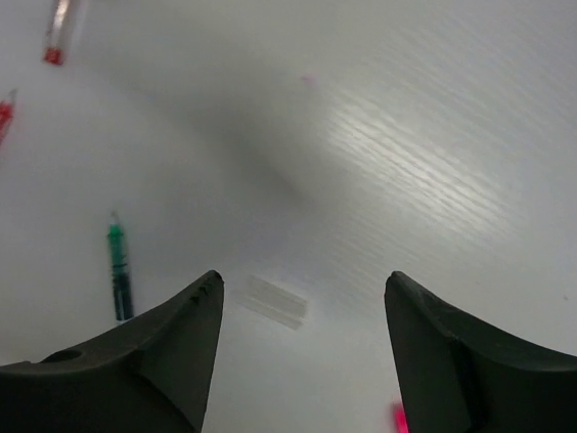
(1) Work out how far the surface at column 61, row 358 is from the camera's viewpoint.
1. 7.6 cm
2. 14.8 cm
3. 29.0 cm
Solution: 1.
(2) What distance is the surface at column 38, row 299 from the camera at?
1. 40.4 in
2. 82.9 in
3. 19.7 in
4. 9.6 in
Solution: 4.
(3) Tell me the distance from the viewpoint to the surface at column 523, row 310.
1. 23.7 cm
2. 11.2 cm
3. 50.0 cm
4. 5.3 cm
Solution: 1.
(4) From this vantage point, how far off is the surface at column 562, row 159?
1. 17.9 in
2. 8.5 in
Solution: 2.
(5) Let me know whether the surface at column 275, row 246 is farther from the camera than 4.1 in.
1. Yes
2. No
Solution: 1.
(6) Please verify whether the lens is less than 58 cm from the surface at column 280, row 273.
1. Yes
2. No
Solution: 1.
